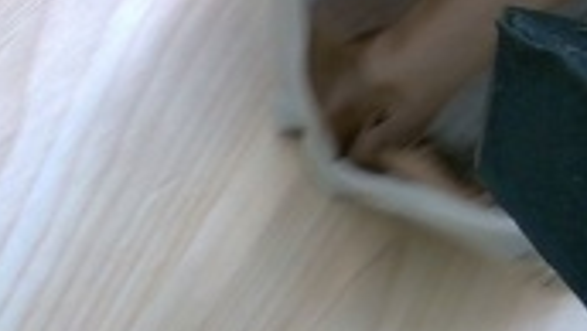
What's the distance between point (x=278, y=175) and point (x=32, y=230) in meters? 0.072 meters.
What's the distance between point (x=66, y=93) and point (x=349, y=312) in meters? 0.105 meters.
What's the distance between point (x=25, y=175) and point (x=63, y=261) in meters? 0.029 meters.
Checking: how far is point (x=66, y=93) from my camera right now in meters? 0.224 meters.
